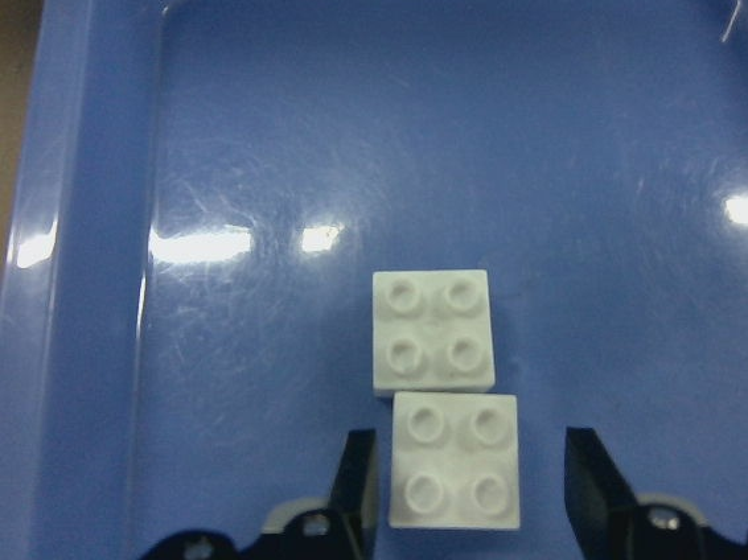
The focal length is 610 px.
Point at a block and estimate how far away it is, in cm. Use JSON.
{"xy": [453, 461], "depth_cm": 15.3}
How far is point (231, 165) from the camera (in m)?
0.199
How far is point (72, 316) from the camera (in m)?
0.157
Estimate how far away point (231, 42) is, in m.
0.216
